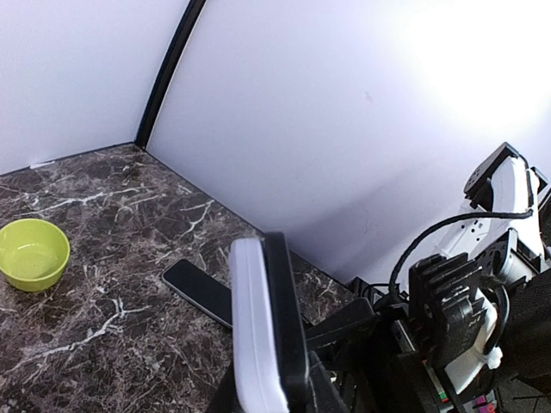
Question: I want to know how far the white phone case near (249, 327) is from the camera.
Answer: ~7.5cm.

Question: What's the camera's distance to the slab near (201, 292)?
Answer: ~45.5cm.

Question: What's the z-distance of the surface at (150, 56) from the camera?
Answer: ~64.9cm.

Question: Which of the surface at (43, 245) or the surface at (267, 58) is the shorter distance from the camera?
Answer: The surface at (43, 245).

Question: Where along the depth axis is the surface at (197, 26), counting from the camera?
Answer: ~67.3cm.

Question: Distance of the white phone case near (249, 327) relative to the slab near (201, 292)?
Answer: ~40.7cm.

